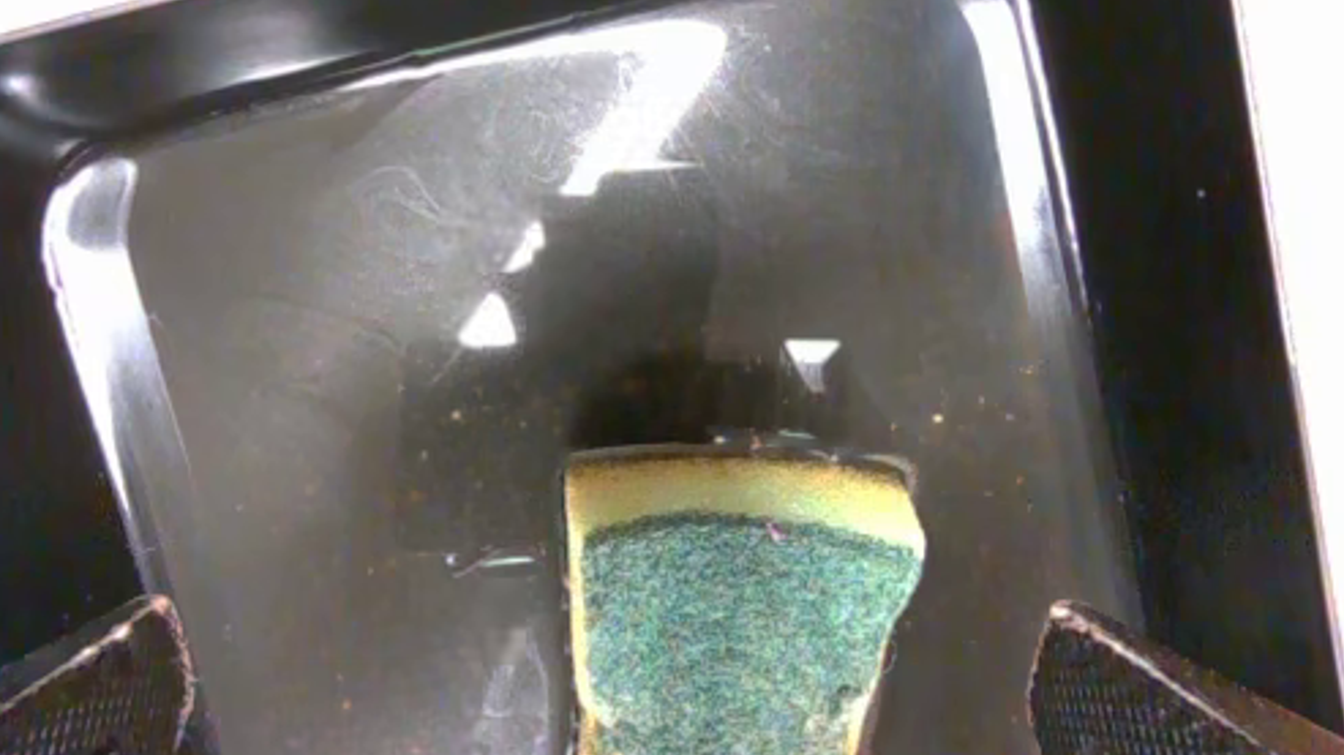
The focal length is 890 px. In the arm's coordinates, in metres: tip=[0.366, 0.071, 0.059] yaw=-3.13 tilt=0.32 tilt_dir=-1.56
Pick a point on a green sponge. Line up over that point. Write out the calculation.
Green sponge: pixel (742, 554)
Spot straight below the gripper: (604, 547)
Error right in the image ≈ 0.019 m
Error up in the image ≈ 0.000 m
Image right, in the arm's axes = (cos(yaw), sin(yaw)) = (cos(-3.13), sin(-3.13)) = (-1.000, -0.012)
Image up, in the arm's axes = (-sin(yaw), cos(yaw)) = (0.012, -1.000)
Move = error right × image right + error up × image up = 0.019 × (-1.000, -0.012) + 0.000 × (0.012, -1.000) = (-0.019, 0.000) m
New position = tip + move = (0.366, 0.071) + (-0.019, 0.000) = (0.347, 0.071) m
Distance to move = √((-0.019)² + 0.000²) = 0.019 m
Lined up before moving (within 0.02 m)? 0.019 < 0.02, so yes
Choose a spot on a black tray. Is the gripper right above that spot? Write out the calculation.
Black tray: pixel (355, 230)
Spot straight below the gripper: (604, 547)
Error right in the image ≈ -0.043 m
Error up in the image ≈ 0.045 m
Image right, in the arm's axes = (cos(yaw), sin(yaw)) = (cos(-3.13), sin(-3.13)) = (-1.000, -0.012)
Image up, in the arm's axes = (-sin(yaw), cos(yaw)) = (0.012, -1.000)
Move = error right × image right + error up × image up = -0.043 × (-1.000, -0.012) + 0.045 × (0.012, -1.000) = (0.044, -0.044) m
New position = tip + move = (0.366, 0.071) + (0.044, -0.044) = (0.410, 0.027) m
Distance to move = √(0.044² + (-0.044)²) = 0.062 m
Lined up (within 0.02 m)? 0.062 ≥ 0.02, so no
